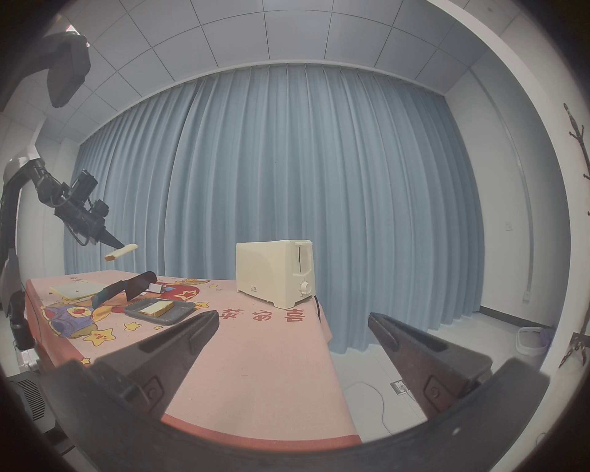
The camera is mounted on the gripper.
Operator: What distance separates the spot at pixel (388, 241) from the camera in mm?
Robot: 1140
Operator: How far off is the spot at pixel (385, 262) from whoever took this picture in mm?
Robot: 1130
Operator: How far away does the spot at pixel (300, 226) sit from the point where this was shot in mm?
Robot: 1162
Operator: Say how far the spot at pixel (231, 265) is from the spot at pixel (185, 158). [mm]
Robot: 1050
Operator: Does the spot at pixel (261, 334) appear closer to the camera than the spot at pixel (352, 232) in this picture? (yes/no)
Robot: Yes
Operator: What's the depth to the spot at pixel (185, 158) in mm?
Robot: 1172
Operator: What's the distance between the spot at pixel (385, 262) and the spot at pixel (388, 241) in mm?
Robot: 167
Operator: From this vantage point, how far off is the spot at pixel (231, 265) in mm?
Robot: 1130
